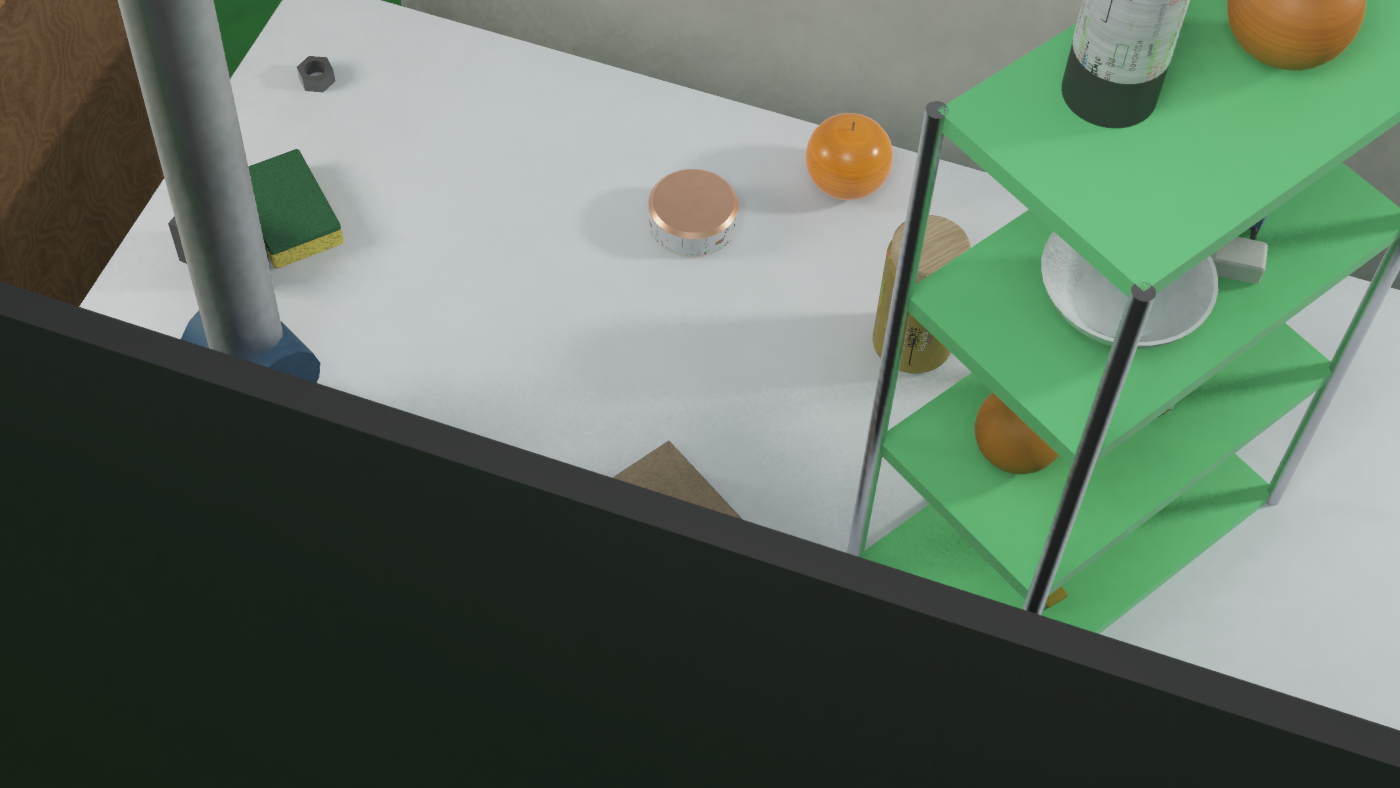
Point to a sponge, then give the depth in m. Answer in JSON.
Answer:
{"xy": [292, 210], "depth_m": 1.889}

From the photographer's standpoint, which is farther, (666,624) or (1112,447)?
(1112,447)

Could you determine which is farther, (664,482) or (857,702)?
(664,482)

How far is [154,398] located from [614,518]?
0.917 feet

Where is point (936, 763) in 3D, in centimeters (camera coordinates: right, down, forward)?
(13.7, 21.3, 116.4)

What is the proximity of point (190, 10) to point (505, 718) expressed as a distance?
20.17 inches

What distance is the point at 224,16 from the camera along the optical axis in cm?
295.5

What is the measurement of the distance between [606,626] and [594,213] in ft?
2.704

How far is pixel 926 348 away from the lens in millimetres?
1800

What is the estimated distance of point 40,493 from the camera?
1300mm

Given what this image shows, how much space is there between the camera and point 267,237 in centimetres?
187.1

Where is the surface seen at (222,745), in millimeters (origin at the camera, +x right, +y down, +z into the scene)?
(-373, 274, 1573)

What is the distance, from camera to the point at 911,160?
198.1 cm

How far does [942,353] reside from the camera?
5.970 ft

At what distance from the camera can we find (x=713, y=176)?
1.917 meters

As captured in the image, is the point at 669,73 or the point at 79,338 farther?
the point at 669,73

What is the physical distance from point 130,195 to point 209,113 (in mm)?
889

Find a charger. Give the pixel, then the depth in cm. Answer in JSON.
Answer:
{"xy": [1242, 259], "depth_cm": 140.2}

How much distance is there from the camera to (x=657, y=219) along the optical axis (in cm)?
188.9
